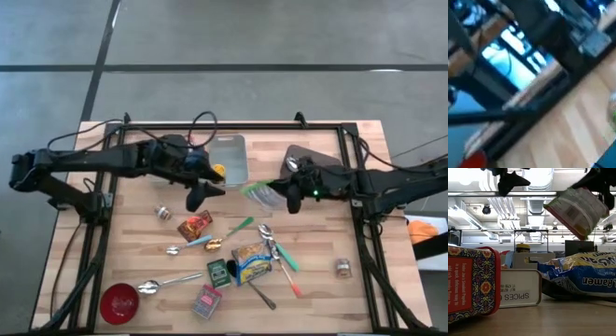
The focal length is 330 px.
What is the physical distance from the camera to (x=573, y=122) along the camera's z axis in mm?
604

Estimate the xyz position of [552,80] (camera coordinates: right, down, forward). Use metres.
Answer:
(0.047, -0.008, 0.738)

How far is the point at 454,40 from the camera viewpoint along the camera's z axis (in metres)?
0.210

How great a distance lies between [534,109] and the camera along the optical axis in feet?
2.265

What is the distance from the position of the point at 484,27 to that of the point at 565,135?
3.907ft

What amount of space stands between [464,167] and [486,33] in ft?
3.640

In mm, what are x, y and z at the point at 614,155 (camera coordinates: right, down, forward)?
(20, 17, 78)

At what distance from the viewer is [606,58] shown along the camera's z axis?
668mm

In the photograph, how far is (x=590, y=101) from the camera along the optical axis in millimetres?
606

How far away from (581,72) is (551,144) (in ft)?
0.523

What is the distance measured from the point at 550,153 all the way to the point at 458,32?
0.422m

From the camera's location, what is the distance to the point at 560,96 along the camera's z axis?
0.690m

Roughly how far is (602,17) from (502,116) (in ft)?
1.061

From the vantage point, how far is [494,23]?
1.671 m

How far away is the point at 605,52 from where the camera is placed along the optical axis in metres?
0.664

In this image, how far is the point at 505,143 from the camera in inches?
28.24

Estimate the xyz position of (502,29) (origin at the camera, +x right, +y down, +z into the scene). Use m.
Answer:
(-0.134, -0.262, 1.685)
